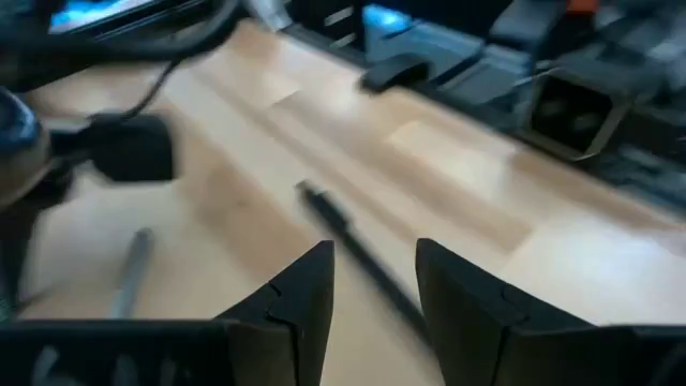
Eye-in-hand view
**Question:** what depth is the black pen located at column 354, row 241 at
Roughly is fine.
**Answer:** about 19cm

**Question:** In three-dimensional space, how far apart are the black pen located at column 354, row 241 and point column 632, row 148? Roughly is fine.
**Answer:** about 16cm

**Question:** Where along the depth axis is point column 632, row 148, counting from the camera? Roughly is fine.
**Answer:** about 18cm

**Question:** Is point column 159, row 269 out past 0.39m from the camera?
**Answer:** no

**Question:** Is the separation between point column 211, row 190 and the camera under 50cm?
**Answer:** yes

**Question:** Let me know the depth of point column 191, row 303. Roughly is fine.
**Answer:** about 17cm

